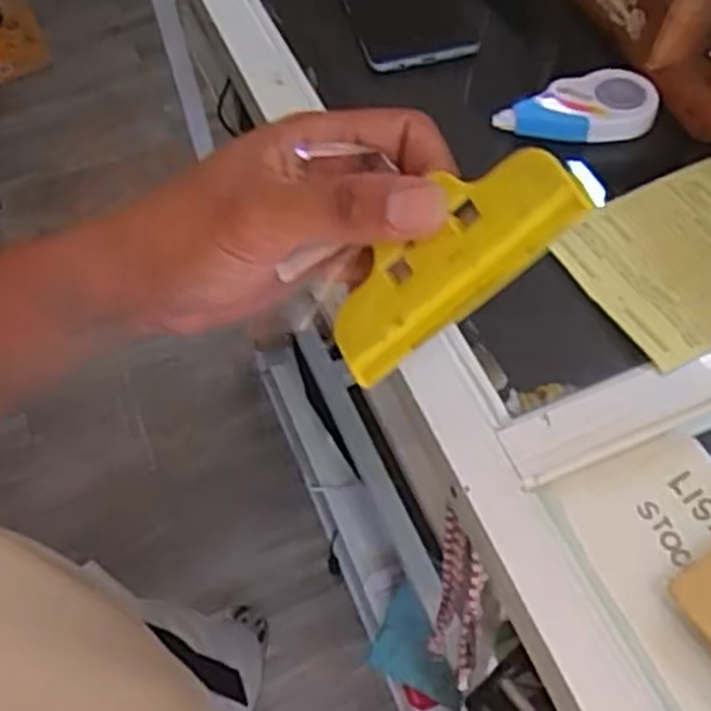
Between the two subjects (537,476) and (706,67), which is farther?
(706,67)

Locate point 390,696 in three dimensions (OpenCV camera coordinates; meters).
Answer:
(0.054, 0.515, 1.297)

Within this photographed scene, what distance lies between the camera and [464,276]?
27.1 cm

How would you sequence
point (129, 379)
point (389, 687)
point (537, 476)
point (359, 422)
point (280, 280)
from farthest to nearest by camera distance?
point (129, 379) > point (389, 687) > point (359, 422) > point (537, 476) > point (280, 280)

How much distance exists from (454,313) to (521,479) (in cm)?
12.1

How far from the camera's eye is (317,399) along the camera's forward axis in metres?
1.099

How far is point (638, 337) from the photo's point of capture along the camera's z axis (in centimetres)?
40.5

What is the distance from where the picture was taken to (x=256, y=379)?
1607mm

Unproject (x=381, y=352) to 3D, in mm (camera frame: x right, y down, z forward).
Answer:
(9, -1, 289)

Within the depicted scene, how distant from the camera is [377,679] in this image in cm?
131.3

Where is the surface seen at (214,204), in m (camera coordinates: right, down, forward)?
(-0.048, -0.051, 0.284)

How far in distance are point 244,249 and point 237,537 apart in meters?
1.260

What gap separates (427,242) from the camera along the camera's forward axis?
27.9 centimetres

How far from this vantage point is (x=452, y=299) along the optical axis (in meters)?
0.275

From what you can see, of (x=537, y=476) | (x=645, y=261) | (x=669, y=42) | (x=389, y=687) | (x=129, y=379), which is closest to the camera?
(x=537, y=476)

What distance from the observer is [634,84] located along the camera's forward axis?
19.06 inches

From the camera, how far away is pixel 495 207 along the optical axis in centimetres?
26.5

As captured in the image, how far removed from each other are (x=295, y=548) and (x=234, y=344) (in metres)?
0.401

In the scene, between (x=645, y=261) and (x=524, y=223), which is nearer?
(x=524, y=223)

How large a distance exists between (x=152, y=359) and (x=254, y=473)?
313 mm

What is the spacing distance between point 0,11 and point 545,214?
194.3cm

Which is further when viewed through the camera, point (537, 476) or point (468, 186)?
point (537, 476)

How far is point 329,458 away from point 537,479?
83.8cm
